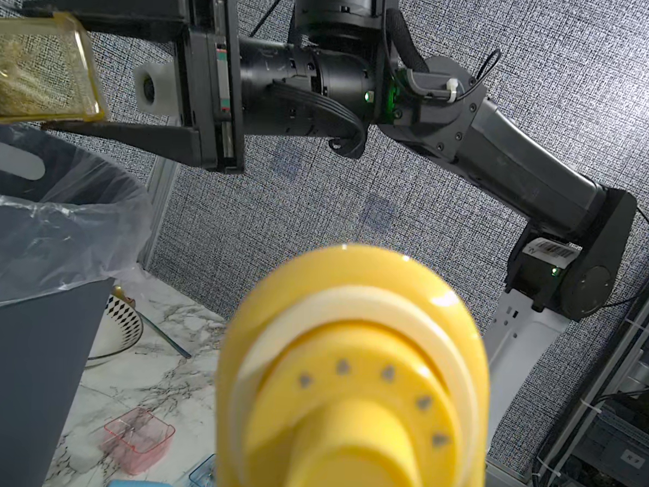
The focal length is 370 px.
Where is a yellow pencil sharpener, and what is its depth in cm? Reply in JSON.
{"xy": [350, 387], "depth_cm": 5.7}
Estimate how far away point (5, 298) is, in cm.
19.8
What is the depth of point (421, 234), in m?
0.733
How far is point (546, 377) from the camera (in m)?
0.706
